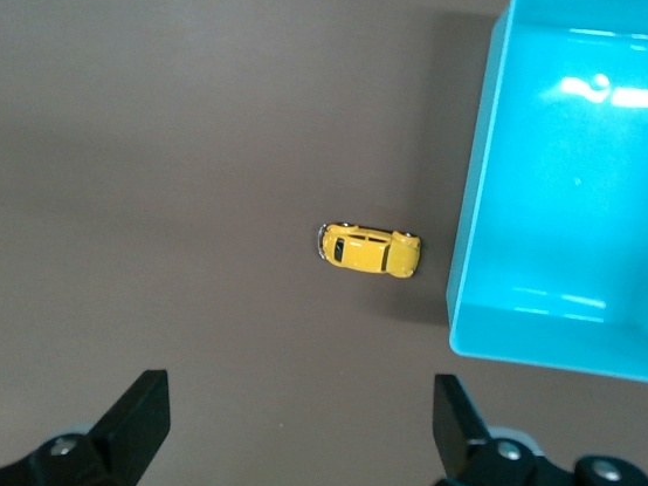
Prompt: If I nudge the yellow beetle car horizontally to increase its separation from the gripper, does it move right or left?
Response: Right.

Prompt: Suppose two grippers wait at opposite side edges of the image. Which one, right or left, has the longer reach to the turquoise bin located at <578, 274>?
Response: Left.

